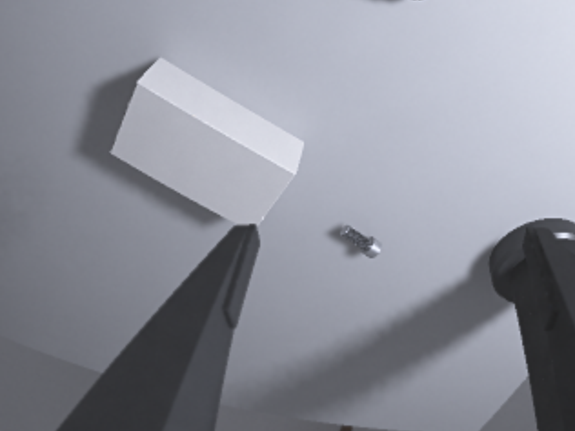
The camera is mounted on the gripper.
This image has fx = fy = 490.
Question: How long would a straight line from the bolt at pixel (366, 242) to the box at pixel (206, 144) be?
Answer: Best guess: 5.8 inches.

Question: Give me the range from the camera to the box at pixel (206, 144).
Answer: Somewhere near 12.0 inches.

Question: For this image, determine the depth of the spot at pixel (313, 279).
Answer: It's roughly 16.8 inches from the lens.

